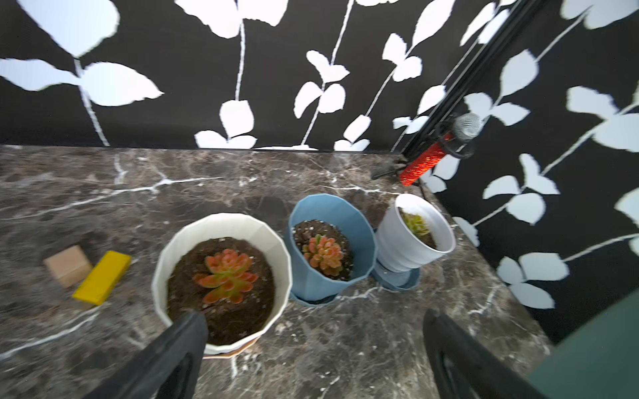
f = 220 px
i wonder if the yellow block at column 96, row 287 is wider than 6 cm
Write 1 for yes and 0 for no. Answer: 0
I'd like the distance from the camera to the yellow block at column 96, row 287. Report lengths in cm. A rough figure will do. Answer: Looks like 28 cm.
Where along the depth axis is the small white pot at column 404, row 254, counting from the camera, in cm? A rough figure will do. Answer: Its depth is about 41 cm.
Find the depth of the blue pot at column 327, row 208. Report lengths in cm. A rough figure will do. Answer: Looks like 38 cm.
